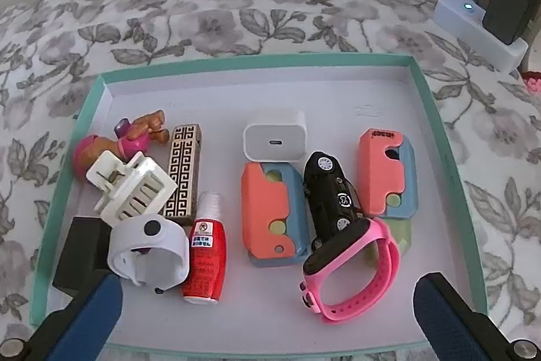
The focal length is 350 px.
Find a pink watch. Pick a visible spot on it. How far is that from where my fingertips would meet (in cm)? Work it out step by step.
Where the fingertips would meet: pixel (268, 267), depth ≈ 12.9 cm
Pink watch: pixel (339, 248), depth ≈ 17.8 cm
Forward = object depth − fingertip depth = 17.8 − 12.9 = 4.9 cm
Right of the fingertips ≈ 3.8 cm
Down from the fingertips ≈ 0.4 cm
Total distance = √(forward² + right² + down²) = √(4.9² + 3.8² + 0.4²) = 6.2 cm
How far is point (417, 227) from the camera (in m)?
0.225
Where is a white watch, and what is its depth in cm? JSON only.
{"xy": [155, 243], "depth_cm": 17.5}
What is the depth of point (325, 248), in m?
0.184
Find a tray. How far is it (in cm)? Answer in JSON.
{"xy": [346, 95], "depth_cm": 29.1}
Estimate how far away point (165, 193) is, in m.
0.226
